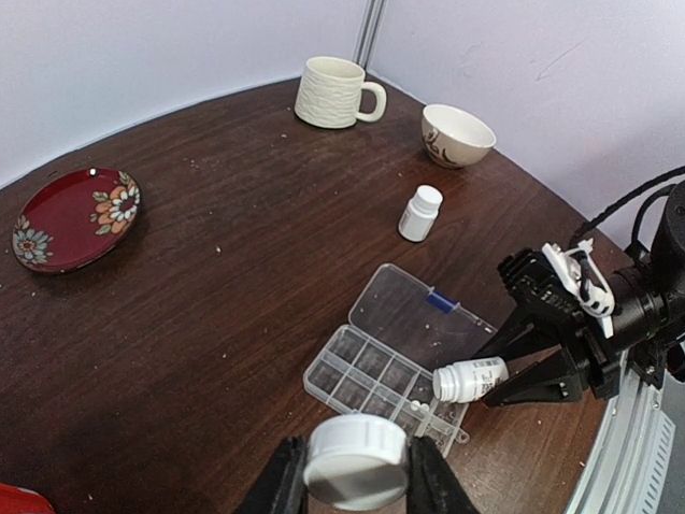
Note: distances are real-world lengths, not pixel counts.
I want to know how far point x=131, y=237 is from point x=69, y=129.
=> 24.7 cm.
Distance of point x=628, y=211 from the lens?
=> 52.1 cm.
Work out which of point x=131, y=237 and point x=298, y=165 is closer to the camera.
=> Point x=131, y=237.
